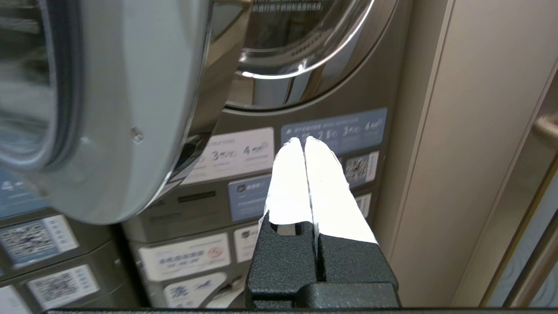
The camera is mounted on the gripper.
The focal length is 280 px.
The distance separating the surface at 409,291 and the beige wall panel seen at 471,152 is roughly 639 mm.
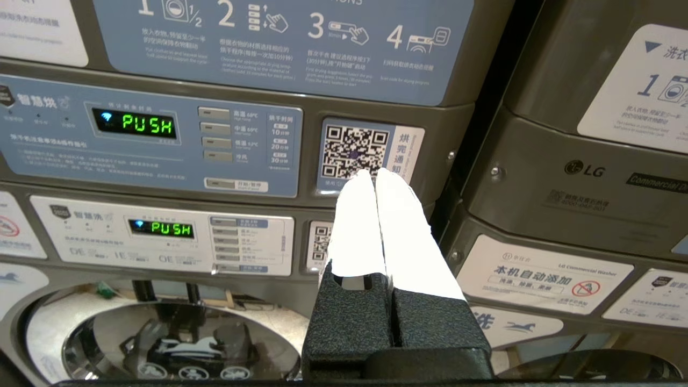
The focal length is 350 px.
The distance separating the QR sticker seen at 355,153 and the surface at 608,157 is roughly 245 mm.
